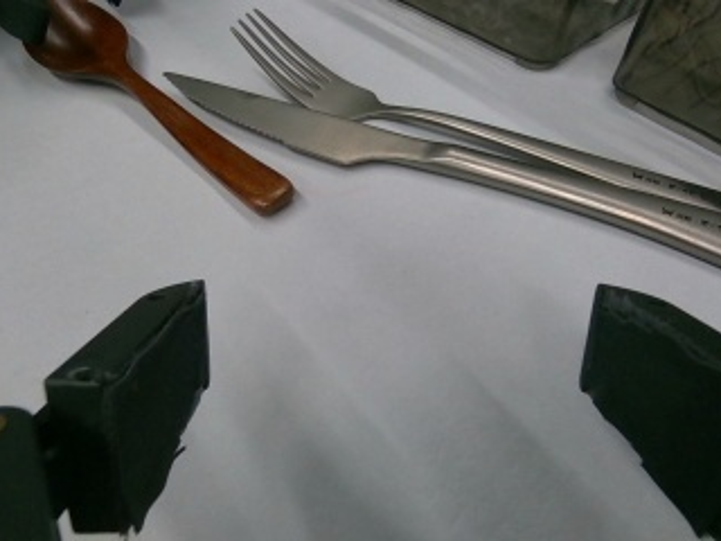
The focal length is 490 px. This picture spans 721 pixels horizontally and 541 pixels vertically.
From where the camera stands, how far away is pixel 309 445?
0.116 meters

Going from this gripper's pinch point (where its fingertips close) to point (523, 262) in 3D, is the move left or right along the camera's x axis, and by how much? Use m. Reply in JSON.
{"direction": "right", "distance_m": 0.042}

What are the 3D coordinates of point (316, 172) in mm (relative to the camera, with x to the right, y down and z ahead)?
(-16, -35, 173)

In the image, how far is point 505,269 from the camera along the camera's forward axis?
14.4 cm

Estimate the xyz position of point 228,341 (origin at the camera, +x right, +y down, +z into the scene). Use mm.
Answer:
(-36, 20, 134)

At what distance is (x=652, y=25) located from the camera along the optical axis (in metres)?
0.166

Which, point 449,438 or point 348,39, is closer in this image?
point 449,438

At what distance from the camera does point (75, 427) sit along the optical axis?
0.054m

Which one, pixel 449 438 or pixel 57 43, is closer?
pixel 449 438

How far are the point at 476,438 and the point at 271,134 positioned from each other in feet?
0.415

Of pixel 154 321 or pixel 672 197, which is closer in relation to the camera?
pixel 154 321

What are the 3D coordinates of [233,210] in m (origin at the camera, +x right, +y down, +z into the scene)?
(-0.043, -0.020, 0.164)

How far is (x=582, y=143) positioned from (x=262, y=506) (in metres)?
0.155

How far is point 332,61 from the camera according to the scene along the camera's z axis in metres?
0.215

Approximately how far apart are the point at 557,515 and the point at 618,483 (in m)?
0.016

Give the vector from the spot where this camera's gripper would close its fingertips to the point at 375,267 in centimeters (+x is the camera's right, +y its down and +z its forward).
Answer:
(-0.1, -0.8, 3.4)

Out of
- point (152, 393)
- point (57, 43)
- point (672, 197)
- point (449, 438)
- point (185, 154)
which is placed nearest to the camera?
point (152, 393)

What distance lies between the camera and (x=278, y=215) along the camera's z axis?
162 millimetres

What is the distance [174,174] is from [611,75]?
6.90 inches

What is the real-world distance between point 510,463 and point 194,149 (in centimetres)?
14.4

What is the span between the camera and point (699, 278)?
0.457ft

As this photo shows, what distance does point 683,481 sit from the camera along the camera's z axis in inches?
2.67

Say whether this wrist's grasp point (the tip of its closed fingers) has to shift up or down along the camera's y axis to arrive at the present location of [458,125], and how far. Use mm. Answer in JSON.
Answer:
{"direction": "up", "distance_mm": 59}

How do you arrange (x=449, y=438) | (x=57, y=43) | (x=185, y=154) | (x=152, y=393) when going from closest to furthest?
(x=152, y=393)
(x=449, y=438)
(x=185, y=154)
(x=57, y=43)

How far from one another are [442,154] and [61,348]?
132 millimetres

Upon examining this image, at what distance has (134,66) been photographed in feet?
0.731

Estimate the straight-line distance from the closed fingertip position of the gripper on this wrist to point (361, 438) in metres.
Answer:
0.034
